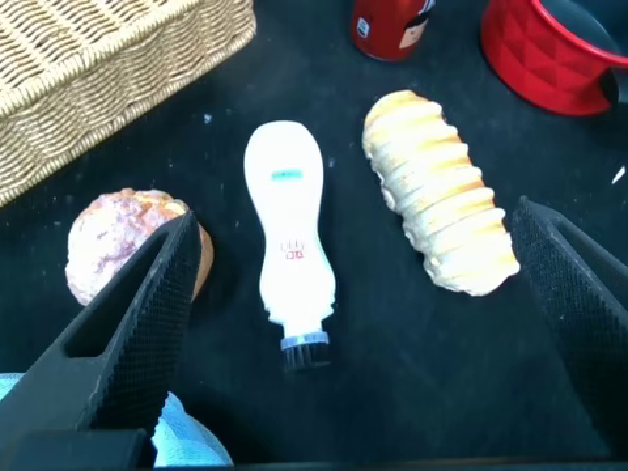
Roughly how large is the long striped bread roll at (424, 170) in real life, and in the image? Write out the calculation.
True size ≈ 14.5 cm
Edges: (383, 97), (491, 289)
Size in the image = √((491 − 383)² + (289 − 97)²) = 220 px
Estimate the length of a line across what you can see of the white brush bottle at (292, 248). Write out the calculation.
True size ≈ 14.6 cm
Edges: (279, 122), (305, 367)
Size in the image = √((305 − 279)² + (367 − 122)²) = 246 px
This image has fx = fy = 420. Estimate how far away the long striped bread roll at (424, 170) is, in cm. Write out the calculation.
Depth = focal length × true size ÷ size in the image = 420 × 14.5 ÷ 220 = 27.7 cm
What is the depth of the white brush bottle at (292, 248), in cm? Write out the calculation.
Depth = focal length × true size ÷ size in the image = 420 × 14.6 ÷ 246 = 24.9 cm
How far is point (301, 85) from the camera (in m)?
0.315
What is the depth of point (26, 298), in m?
0.239
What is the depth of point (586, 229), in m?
0.309
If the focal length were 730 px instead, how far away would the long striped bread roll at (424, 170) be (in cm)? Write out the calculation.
Depth = focal length × true size ÷ size in the image = 730 × 14.5 ÷ 220 = 48.1 cm
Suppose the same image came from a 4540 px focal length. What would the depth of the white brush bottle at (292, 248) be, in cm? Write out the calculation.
Depth = focal length × true size ÷ size in the image = 4540 × 14.6 ÷ 246 = 269.4 cm
